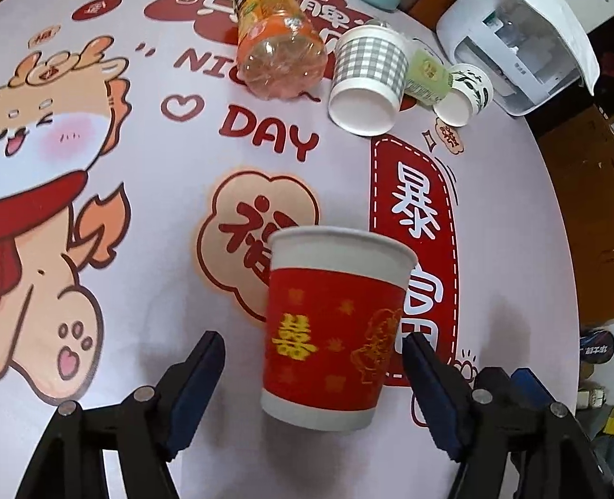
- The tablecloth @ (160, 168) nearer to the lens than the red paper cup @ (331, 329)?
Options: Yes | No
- No
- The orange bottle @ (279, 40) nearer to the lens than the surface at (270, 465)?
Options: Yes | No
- No
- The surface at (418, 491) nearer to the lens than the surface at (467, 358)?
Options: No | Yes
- Yes
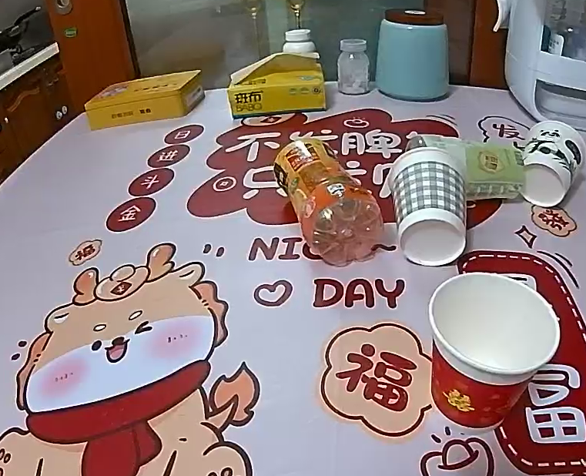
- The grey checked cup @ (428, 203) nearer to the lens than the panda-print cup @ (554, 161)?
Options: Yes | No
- Yes
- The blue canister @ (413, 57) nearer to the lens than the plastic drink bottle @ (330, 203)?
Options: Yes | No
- No
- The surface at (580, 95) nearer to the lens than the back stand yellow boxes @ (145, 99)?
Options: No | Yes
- Yes
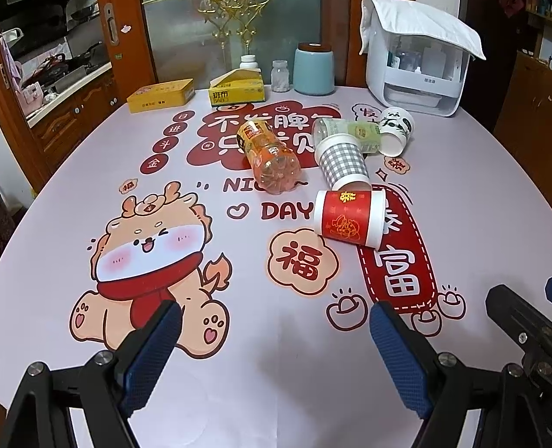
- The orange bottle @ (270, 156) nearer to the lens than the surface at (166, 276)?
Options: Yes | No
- No
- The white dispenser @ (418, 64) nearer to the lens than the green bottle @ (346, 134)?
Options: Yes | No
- No
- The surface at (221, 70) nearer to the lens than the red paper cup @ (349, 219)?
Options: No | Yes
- No
